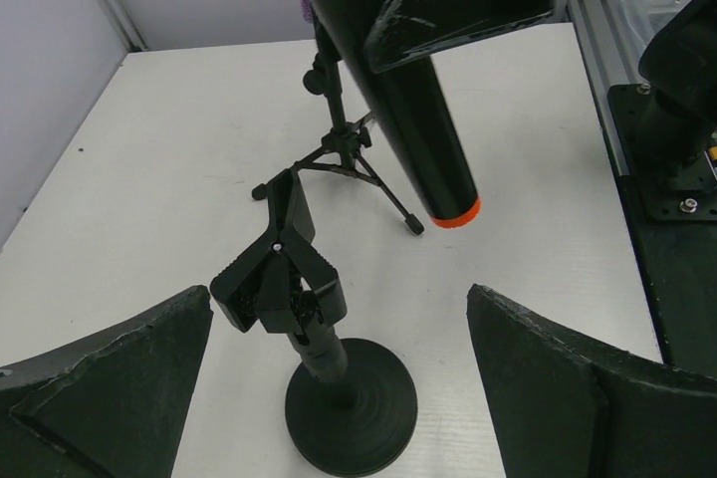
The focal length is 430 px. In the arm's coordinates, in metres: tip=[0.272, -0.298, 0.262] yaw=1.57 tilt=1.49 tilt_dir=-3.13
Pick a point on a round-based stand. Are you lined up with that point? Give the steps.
Round-based stand: at (350, 417)
Where the gripper would land, going straight down: (386, 435)
Error right in the image ≈ -0.028 m
Error up in the image ≈ 0.013 m
Image right, in the arm's axes = (cos(yaw), sin(yaw)) = (cos(1.57), sin(1.57)) = (0.001, 1.000)
Image up, in the arm's axes = (-sin(yaw), cos(yaw)) = (-1.000, 0.001)
Move = error right × image right + error up × image up = -0.028 × (0.001, 1.000) + 0.013 × (-1.000, 0.001) = (-0.013, -0.028) m
New position = tip + move = (0.272, -0.298) + (-0.013, -0.028) = (0.259, -0.326) m
Distance to move = √((-0.013)² + (-0.028)²) = 0.031 m
Lined up (within 0.02 m)? 0.031 ≥ 0.02, so no
